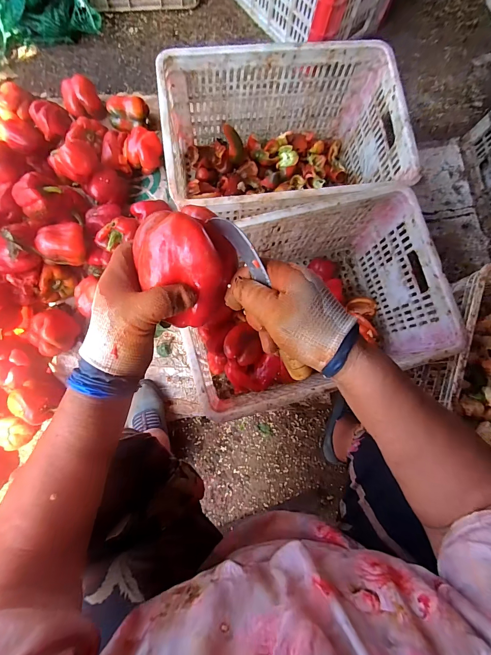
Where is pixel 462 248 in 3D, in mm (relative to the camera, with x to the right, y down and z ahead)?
(651, -238, 950)

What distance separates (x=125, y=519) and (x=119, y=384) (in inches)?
6.41

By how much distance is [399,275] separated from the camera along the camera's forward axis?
725 millimetres

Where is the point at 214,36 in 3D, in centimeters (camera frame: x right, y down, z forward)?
(-10.0, -92.9, 101.0)

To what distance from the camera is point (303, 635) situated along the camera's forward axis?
0.195 metres

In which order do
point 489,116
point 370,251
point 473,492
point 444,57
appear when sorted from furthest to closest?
point 444,57
point 489,116
point 370,251
point 473,492

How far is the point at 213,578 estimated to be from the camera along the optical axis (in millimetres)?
266

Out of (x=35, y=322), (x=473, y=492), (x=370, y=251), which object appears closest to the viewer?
(x=473, y=492)

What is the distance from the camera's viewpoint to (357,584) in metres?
0.243

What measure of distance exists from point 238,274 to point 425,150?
105.8 cm

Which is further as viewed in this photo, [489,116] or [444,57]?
[444,57]

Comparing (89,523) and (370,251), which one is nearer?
(89,523)

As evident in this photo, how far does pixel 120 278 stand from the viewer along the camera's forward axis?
0.294 meters

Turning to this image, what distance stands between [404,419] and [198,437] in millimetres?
634

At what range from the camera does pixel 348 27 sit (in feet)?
3.048

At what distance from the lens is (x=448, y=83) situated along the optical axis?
1035 mm

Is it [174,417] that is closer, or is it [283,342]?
[283,342]

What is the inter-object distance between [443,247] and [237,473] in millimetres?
878

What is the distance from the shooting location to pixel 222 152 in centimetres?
87.4

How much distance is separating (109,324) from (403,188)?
2.030 feet

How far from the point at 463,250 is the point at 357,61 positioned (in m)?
0.591

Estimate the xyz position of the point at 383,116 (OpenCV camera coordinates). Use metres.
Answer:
(0.320, -0.489, 0.732)

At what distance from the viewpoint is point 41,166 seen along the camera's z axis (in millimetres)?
839
